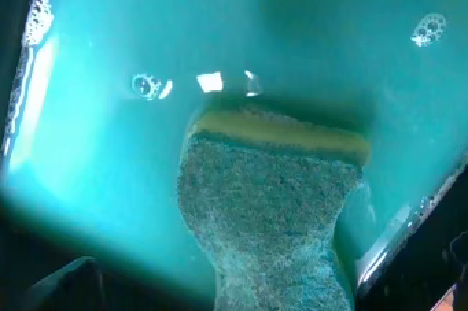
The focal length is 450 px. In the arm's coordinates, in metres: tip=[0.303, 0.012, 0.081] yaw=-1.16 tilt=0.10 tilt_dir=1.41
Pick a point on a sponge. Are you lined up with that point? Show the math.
Sponge: pixel (271, 167)
Where the gripper would land: (292, 153)
Offset right in the picture ≈ -0.007 m
Offset up in the picture ≈ -0.006 m
Picture right, in the arm's axes = (cos(yaw), sin(yaw)) = (cos(-1.16), sin(-1.16)) = (0.399, -0.917)
Picture up, in the arm's axes = (-sin(yaw), cos(yaw)) = (0.917, 0.399)
Move = offset right × picture right + offset up × picture up = -0.007 × (0.399, -0.917) + (-0.006) × (0.917, 0.399) = (-0.008, 0.004) m
Goal = tip + move = (0.303, 0.012) + (-0.008, 0.004) = (0.295, 0.016) m
Distance to move = √((-0.008)² + 0.004²) = 0.009 m
Lined up (within 0.02 m)? 0.009 < 0.02, so yes
